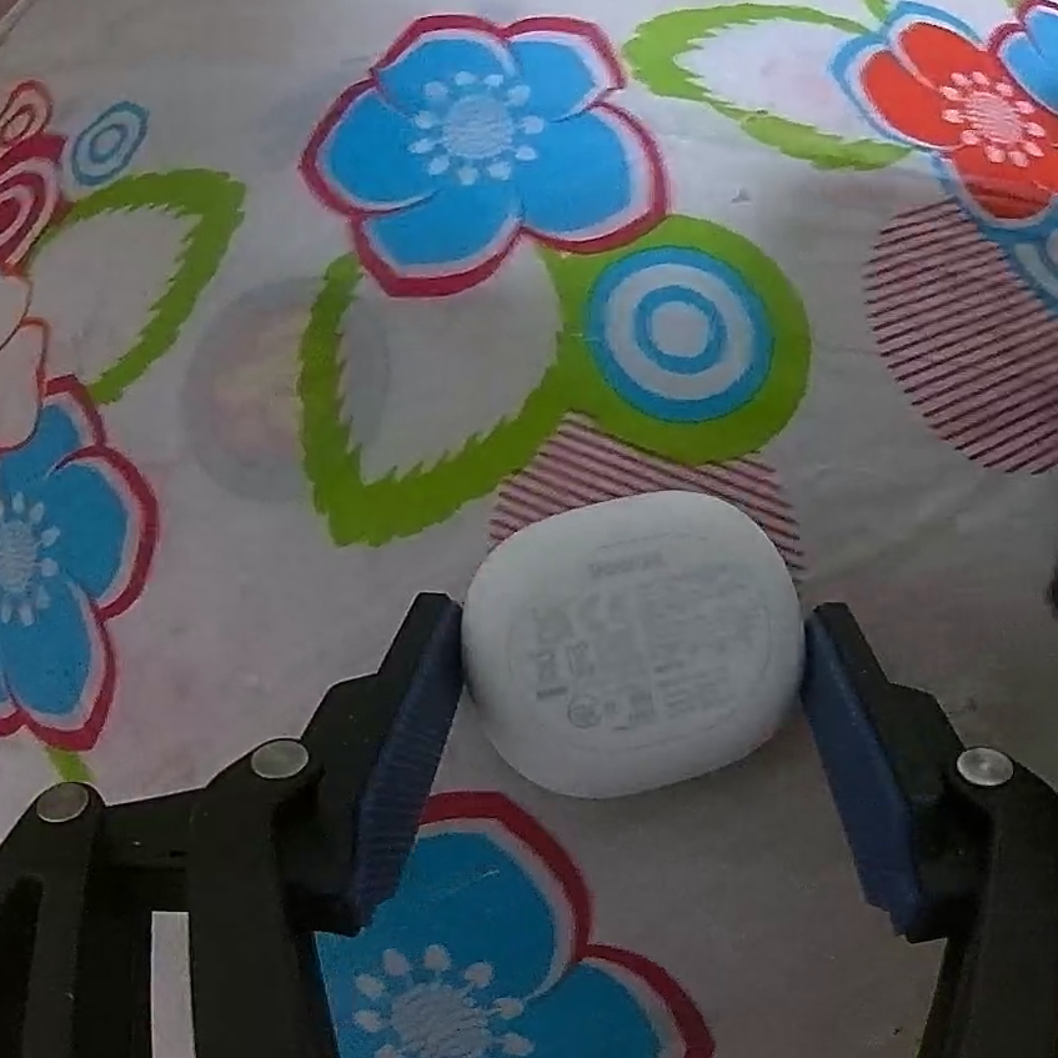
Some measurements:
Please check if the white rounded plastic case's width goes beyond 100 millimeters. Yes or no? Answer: no
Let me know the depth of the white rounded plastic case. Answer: Depth: 106 millimeters.
